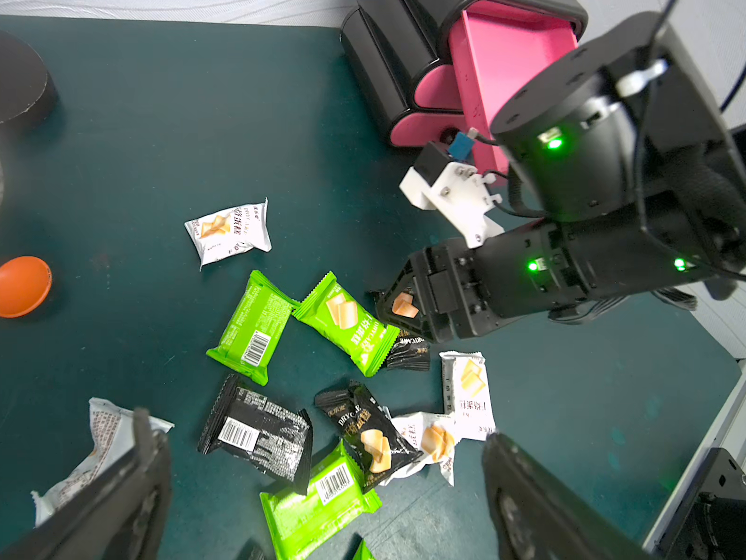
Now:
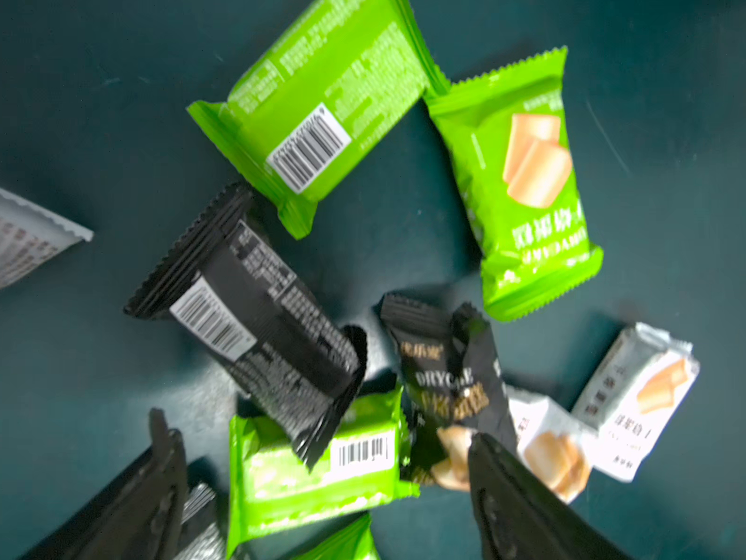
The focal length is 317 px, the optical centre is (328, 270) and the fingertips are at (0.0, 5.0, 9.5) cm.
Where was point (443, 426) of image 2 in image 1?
[358, 437]
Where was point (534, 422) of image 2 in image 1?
[418, 426]
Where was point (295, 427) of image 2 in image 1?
[290, 470]
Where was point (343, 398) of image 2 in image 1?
[307, 446]
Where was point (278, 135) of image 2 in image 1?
[243, 347]
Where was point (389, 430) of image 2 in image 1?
[342, 462]
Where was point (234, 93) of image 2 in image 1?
[222, 340]
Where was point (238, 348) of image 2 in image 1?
[252, 441]
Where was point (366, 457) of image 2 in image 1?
[338, 486]
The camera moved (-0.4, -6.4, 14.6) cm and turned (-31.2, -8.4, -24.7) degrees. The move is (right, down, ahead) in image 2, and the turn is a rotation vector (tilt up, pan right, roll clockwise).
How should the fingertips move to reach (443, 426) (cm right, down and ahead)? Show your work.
In image 1: (358, 437)
Lens distortion: small
Without the rotation = (358, 437) rotated by (31.2, 8.4, 24.7) degrees = (369, 263)
Shift in y = 263 - 426 = -163 px
Pixels from centre = 263 - 270 = -7 px
Depth = (focal length × move down - pixels from centre × move ahead) / shift = (317 × (-6.4) - (-7) × 14.6) / (-163) = (-2028.8 - (-102.2)) / (-163) = -1926.6 / (-163) = 11.8 cm
Right of the camera ≈ 4.3 cm
Down from the camera ≈ 5.4 cm
From the fingertips = (right, down, depth) - fingertips = (4.3, 5.4, 11.8) - (0.0, 5.0, 9.5) = (4.3, 0.4, 2.3) cm
Is that point where the fingertips would close? no
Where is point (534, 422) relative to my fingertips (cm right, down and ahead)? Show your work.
In image 1: (418, 426)
Lens distortion: small
Without the rotation = (418, 426) rotated by (31.2, 8.4, 24.7) degrees = (422, 279)
Shift in y = 279 - 422 = -143 px
Pixels from centre = 279 - 270 = 9 px
Depth = (focal length × move down - pixels from centre × move ahead) / shift = (317 × (-6.4) - 9 × 14.6) / (-143) = (-2028.8 - 131.4) / (-143) = -2160.2 / (-143) = 15.1 cm
Right of the camera ≈ 9.9 cm
Down from the camera ≈ 6.8 cm
From the fingertips = (right, down, depth) - fingertips = (9.9, 6.8, 15.1) - (0.0, 5.0, 9.5) = (9.9, 1.8, 5.6) cm
Is that point where the fingertips would close? no
